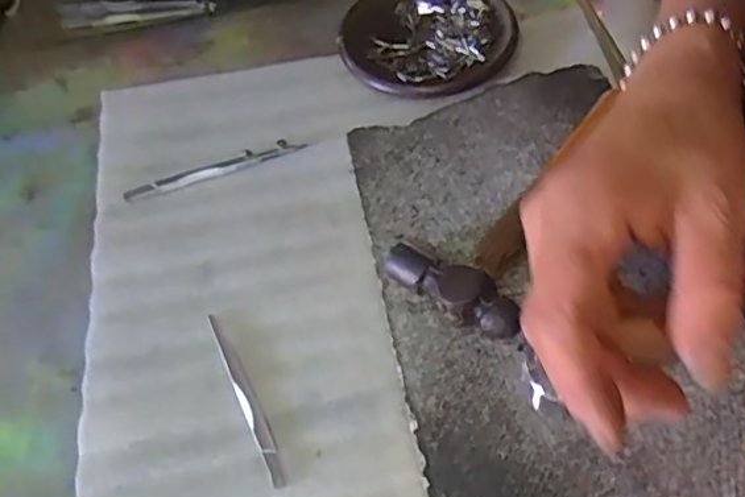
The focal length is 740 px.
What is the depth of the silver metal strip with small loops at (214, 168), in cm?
44.2
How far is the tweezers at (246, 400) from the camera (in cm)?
36.7
